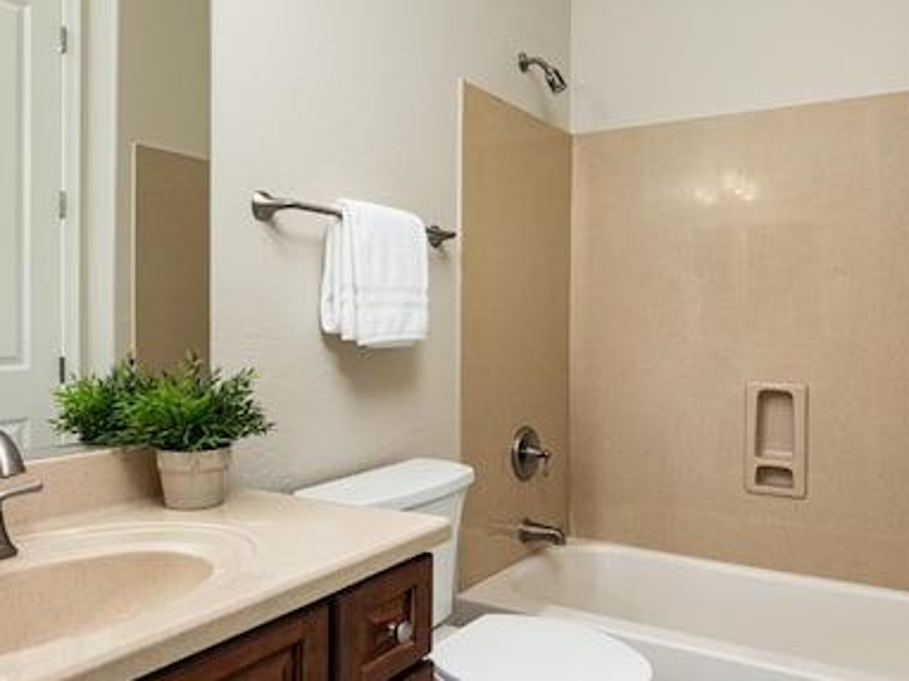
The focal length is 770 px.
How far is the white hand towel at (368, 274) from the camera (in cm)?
169.7
